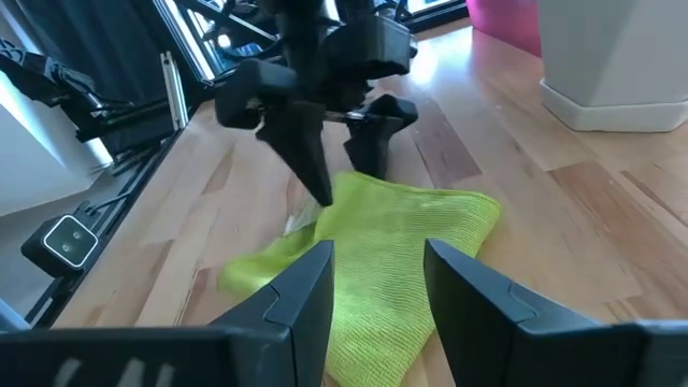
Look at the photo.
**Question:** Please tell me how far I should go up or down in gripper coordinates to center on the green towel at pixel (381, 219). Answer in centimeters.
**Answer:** 6.2 down

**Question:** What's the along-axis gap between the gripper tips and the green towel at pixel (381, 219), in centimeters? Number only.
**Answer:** 16.3

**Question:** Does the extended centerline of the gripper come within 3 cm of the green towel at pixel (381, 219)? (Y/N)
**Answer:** N

